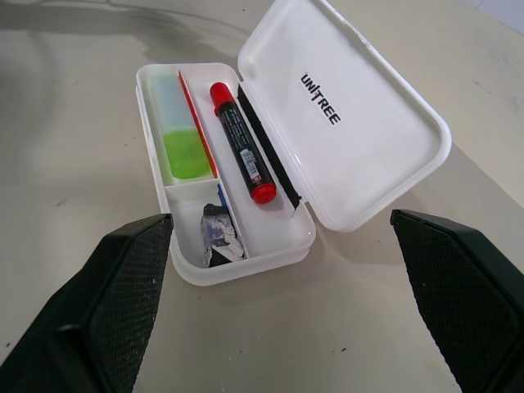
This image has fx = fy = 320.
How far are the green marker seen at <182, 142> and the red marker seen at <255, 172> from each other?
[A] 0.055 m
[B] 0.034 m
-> [A] 0.055 m
